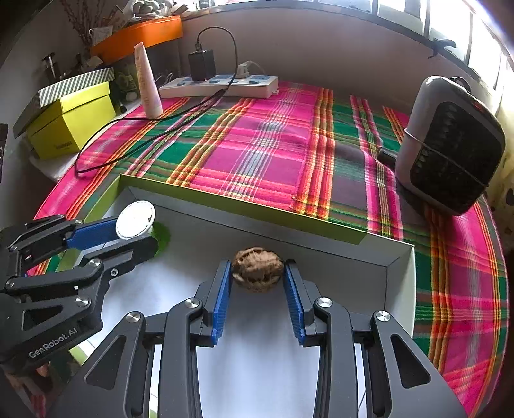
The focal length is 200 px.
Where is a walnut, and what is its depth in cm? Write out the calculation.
Location: (258, 269)
Endpoints: (232, 260), (281, 278)
Span in the image = sqrt((281 - 232)^2 + (278 - 260)^2) = 52 px
Physical span ≈ 3.0 cm
Distance from the camera = focal length * physical span / span in the image = 200 * 3.0 / 52 = 11.5 cm
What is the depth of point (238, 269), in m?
0.111
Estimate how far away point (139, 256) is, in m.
0.111
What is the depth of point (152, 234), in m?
0.129
